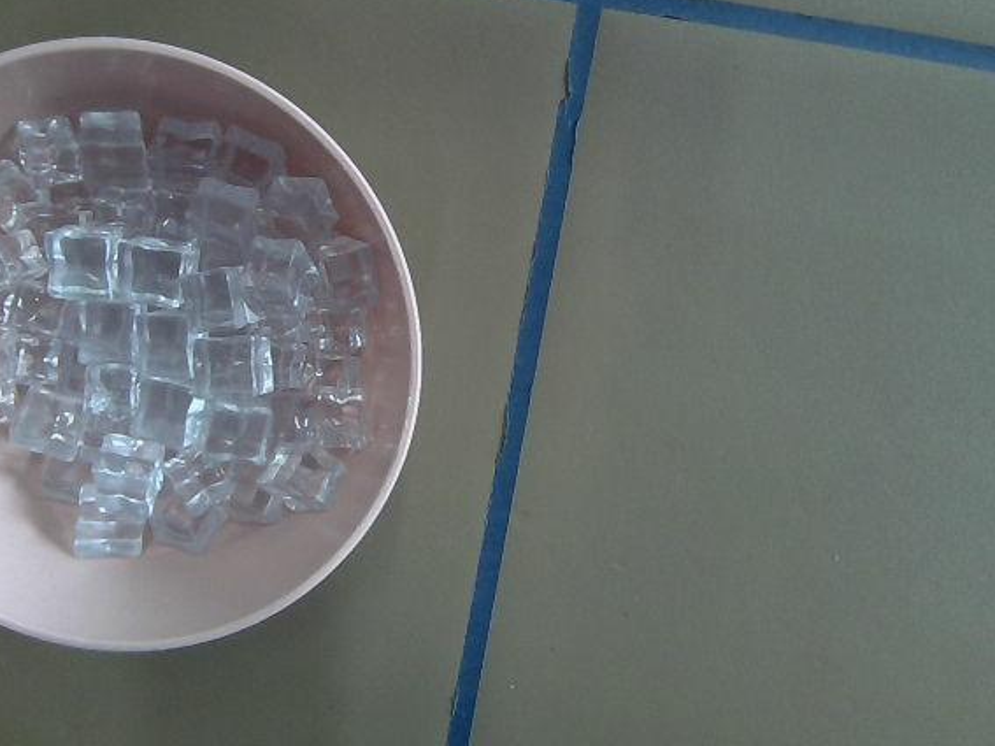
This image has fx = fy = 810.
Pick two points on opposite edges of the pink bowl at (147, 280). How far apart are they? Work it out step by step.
Physical span ≈ 20.0 cm
Endpoints: (147, 43), (147, 648)
Apparent span = 648 − 43 = 605 px
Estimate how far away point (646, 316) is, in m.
0.35
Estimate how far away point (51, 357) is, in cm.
31.2
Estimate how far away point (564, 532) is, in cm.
36.6
